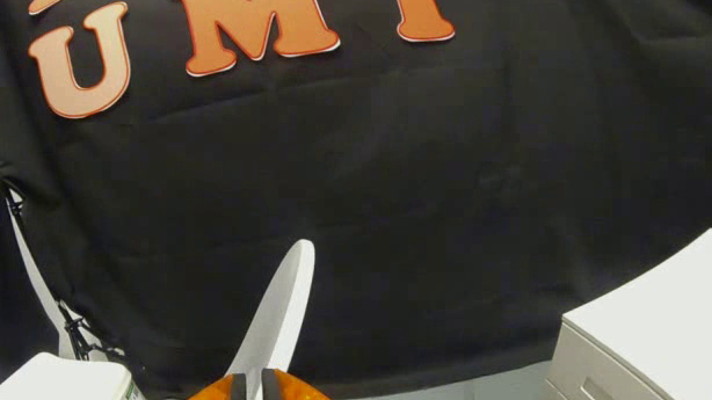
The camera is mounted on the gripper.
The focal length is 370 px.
Find the depth of the spot at column 322, row 224. A rough figure will do. Answer in a sentence.
The spot at column 322, row 224 has a depth from the camera of 92 cm.

Compare the depth of the spot at column 307, row 183 and the spot at column 473, row 311; which is closer to the camera? Answer in a sentence.
Weighing the spot at column 307, row 183 against the spot at column 473, row 311 for camera distance, the nearer is the spot at column 307, row 183.

What is the distance between the spot at column 322, row 224 and the spot at column 382, row 244, measured point to point? A rough figure will do. Answer in a sentence.
The distance separating the spot at column 322, row 224 and the spot at column 382, row 244 is roughly 16 cm.

How far into the scene is the spot at column 168, row 104, counting from the camera? A rough figure will do. Answer in a sentence.
The spot at column 168, row 104 lies at roughly 82 cm from the camera.

What depth does the camera see the spot at column 382, row 244 at? A rough figure will do. Answer in a sentence.
From the viewpoint of this photo, the spot at column 382, row 244 is 95 cm away.

I'm checking: the spot at column 510, row 129 further than 60 cm from the camera?
yes

The spot at column 380, row 295 is how far from the camera? A rough figure will do. Answer in a sentence.
The spot at column 380, row 295 appears at a camera distance of 100 cm.

